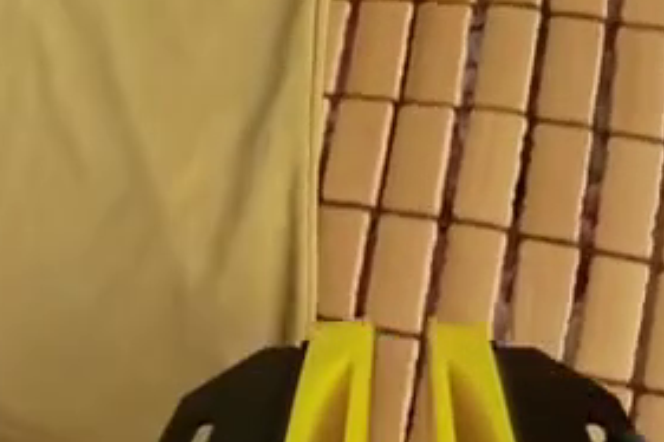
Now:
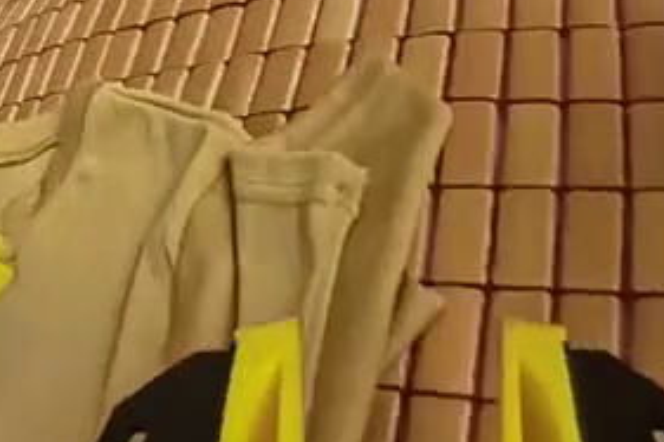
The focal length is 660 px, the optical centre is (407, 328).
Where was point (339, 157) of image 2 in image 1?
out of view
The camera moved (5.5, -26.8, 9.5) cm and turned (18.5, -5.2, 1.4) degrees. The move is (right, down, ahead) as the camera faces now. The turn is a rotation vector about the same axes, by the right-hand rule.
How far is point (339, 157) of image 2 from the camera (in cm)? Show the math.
Same point in image 1: out of view, so can't triangulate
Estimated depth: about 24.6 cm
